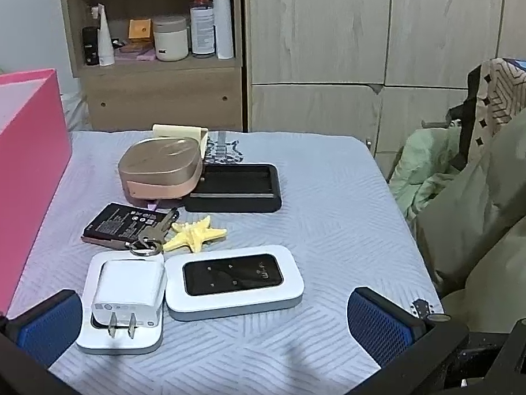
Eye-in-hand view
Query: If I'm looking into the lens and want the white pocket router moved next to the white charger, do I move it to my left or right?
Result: right
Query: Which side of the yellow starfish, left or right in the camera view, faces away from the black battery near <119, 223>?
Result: right
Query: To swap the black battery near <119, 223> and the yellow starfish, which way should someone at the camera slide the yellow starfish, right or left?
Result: left
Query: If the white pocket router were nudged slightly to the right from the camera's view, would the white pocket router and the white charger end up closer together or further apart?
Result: further apart
